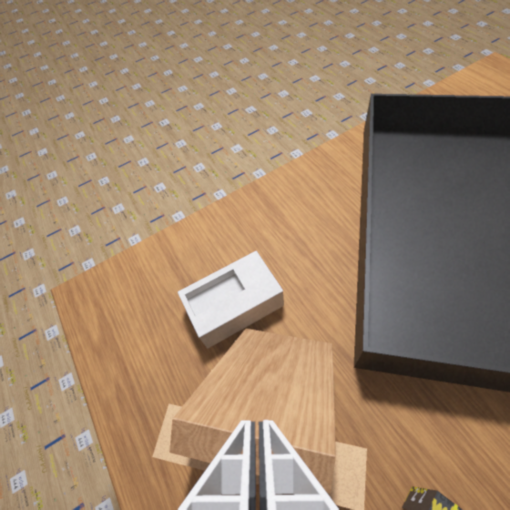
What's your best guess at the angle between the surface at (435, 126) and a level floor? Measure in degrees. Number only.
90
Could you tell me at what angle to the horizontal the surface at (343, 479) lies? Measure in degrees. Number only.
0
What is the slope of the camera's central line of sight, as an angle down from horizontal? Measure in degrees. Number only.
58
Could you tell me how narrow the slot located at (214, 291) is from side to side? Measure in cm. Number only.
3
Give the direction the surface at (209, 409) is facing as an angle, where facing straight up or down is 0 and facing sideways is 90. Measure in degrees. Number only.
54
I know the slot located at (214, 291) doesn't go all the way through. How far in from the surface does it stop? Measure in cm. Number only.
1
